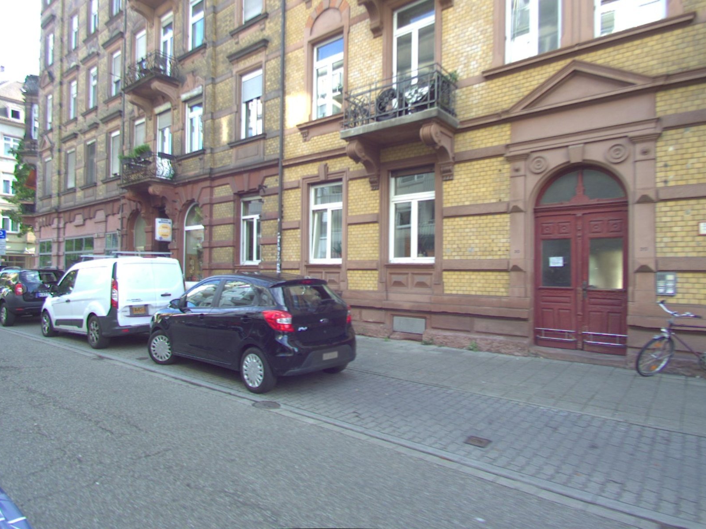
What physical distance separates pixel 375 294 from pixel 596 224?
4545mm

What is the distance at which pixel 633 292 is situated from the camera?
7.23 metres

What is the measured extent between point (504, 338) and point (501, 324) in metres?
0.26

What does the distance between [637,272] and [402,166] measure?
4843mm

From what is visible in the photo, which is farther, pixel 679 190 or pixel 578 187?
pixel 578 187

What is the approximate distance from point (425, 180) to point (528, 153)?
3.73 m

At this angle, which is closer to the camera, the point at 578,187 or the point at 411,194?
the point at 578,187

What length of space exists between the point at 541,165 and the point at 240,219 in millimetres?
8839

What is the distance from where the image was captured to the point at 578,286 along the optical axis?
7.95 metres

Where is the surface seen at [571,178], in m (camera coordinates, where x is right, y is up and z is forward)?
(3.88, 1.49, 8.04)

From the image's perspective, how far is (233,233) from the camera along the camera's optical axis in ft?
44.0

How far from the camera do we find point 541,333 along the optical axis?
327 inches

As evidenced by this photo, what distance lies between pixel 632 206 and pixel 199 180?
11736 mm

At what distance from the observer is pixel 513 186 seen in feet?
27.4

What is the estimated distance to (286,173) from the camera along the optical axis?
474 inches

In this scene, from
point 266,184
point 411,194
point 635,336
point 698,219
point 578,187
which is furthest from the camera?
point 266,184

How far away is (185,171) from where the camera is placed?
1471 cm

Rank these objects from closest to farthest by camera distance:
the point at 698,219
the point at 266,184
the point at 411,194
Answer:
the point at 698,219, the point at 411,194, the point at 266,184

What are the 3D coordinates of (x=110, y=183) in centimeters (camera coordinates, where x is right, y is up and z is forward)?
(-1040, 339, 1839)

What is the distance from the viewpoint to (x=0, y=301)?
12220 mm

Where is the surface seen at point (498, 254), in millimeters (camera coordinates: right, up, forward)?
(2754, 185, 8506)

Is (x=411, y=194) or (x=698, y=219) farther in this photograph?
(x=411, y=194)

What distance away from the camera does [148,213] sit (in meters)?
16.1
